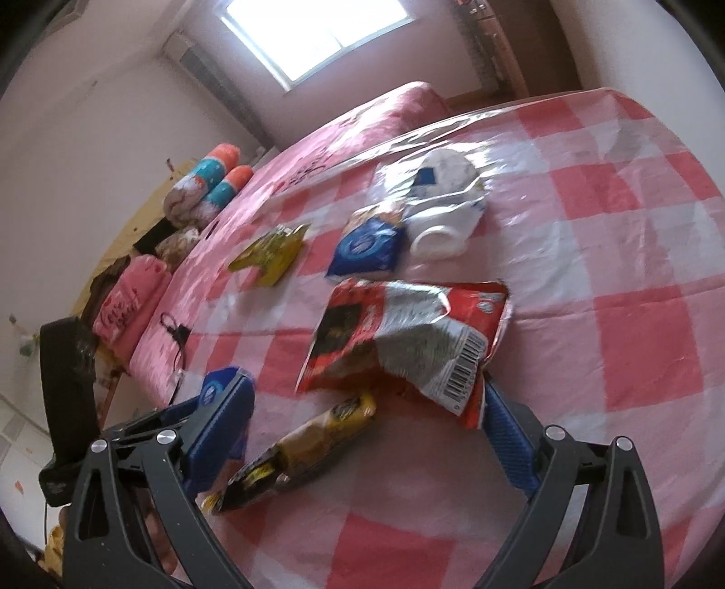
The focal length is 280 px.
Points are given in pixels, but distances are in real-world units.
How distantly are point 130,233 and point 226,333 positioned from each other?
88.76 inches

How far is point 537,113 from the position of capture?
0.188 metres

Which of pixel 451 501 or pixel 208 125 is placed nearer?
pixel 451 501

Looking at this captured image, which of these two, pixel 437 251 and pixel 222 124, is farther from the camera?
pixel 222 124

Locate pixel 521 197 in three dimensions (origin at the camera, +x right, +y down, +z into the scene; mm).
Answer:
(106, -70, 159)

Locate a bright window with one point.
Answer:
[316, 36]

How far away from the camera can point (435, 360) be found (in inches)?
4.40

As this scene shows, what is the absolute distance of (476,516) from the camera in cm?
8.2

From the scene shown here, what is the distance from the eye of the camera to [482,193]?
16.6 cm

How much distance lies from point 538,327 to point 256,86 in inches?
125.00

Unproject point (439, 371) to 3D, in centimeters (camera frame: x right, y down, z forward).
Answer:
(3.0, 2.9, 10.9)

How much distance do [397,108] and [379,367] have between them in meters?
1.065

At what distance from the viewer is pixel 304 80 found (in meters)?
1.990

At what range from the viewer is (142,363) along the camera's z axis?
917 millimetres

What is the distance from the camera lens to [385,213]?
20.7cm

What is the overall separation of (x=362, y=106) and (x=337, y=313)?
1606mm

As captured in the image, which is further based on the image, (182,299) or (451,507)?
(182,299)

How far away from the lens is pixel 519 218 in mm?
152
